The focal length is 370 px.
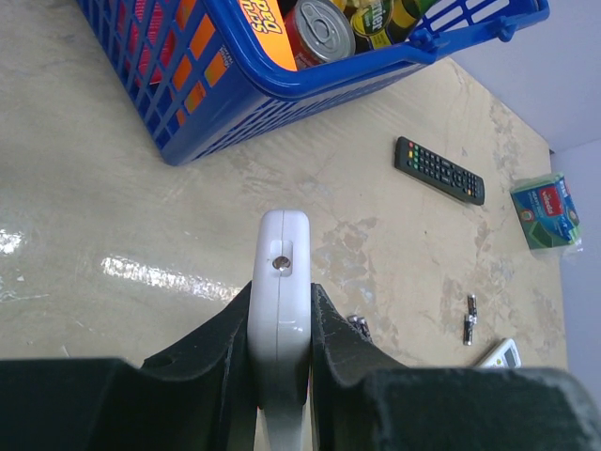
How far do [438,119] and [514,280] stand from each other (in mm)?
308

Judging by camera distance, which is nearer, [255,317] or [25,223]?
[255,317]

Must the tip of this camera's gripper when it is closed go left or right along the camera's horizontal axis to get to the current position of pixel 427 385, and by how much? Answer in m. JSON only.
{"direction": "right", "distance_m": 0.019}

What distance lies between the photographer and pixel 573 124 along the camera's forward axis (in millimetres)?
780

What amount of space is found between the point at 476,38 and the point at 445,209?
0.31 meters

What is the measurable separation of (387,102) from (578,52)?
386mm

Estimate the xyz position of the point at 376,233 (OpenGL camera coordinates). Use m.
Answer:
(0.086, -0.006, -0.456)

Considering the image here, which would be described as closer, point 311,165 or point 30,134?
point 30,134

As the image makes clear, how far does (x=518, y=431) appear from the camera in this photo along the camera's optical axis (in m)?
0.03

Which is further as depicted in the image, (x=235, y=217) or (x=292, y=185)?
(x=292, y=185)

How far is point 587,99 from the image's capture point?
71.1 cm

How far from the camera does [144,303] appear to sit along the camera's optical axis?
0.29 metres

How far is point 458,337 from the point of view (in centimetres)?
51.3

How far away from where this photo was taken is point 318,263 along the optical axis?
1.304 feet

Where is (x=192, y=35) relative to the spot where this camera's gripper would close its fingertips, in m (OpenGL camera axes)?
(-0.050, 0.123, -0.038)

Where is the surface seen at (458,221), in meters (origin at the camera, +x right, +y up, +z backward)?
(0.236, 0.011, -0.566)

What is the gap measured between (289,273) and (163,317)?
0.23m

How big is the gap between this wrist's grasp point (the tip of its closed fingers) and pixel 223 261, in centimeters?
19.9

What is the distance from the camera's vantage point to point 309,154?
0.42 metres

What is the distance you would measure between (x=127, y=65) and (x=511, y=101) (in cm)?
73.8

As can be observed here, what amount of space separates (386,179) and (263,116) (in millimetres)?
270

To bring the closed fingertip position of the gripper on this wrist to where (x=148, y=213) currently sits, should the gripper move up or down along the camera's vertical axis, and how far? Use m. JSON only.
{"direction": "up", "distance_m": 0.037}

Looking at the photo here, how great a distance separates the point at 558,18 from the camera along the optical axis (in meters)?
0.57

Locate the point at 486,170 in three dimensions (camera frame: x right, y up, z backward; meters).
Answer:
(0.321, 0.103, -0.649)

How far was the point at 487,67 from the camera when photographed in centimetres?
67.2

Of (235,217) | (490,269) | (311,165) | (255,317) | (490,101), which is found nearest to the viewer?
(255,317)

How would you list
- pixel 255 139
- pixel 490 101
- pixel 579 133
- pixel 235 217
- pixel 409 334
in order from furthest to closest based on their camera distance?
pixel 579 133, pixel 490 101, pixel 409 334, pixel 255 139, pixel 235 217
